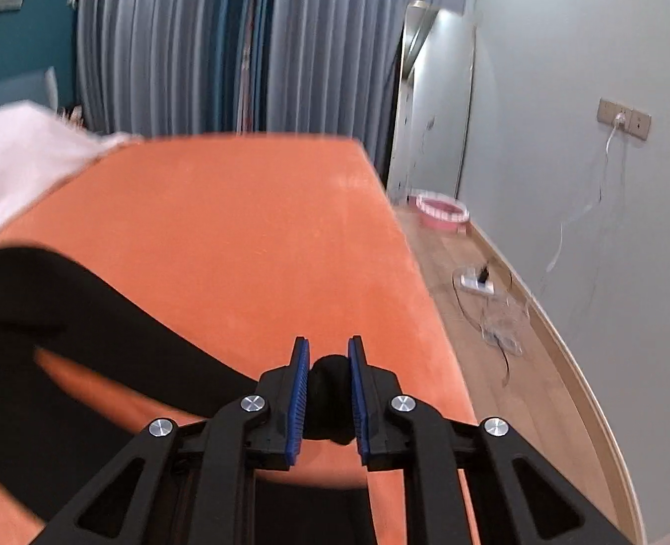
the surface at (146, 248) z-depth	47.5 centimeters
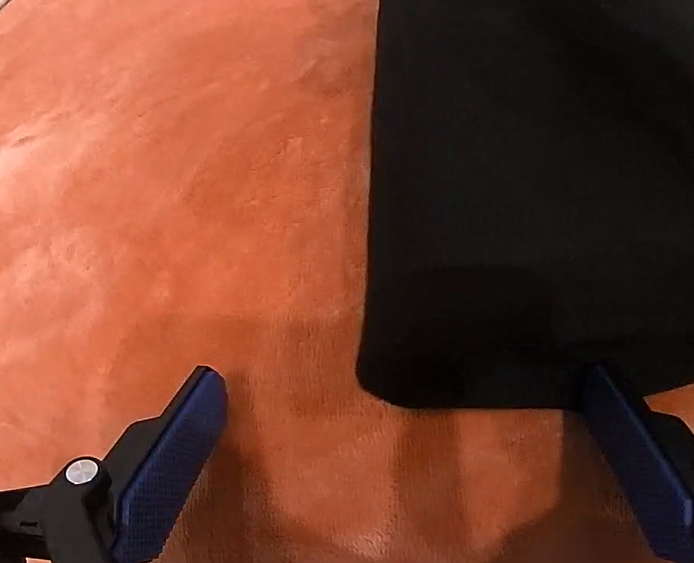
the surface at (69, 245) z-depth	16.0 centimeters
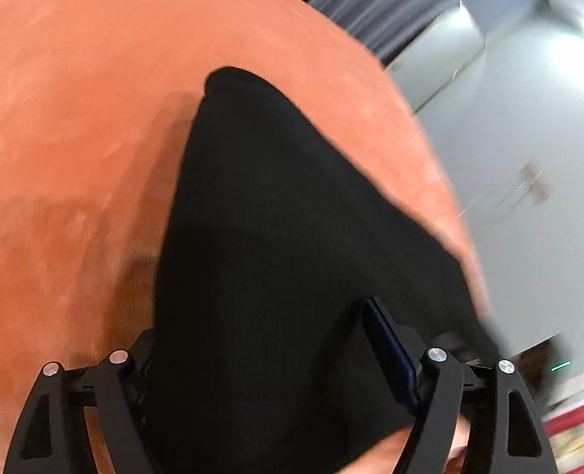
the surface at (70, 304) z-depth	8.0 centimeters
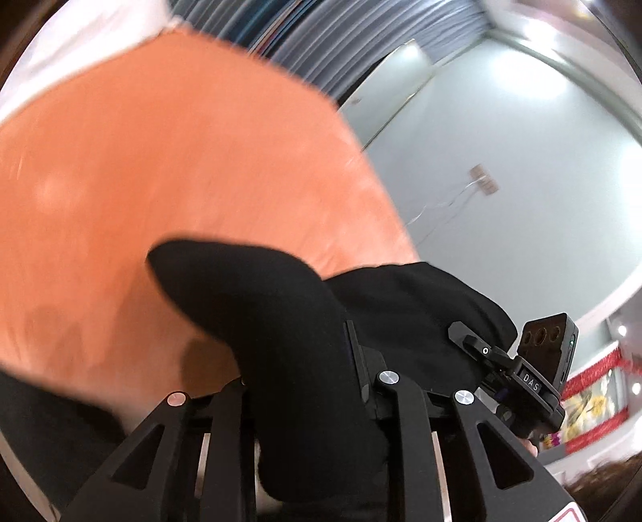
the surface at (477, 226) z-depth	134.2 centimeters
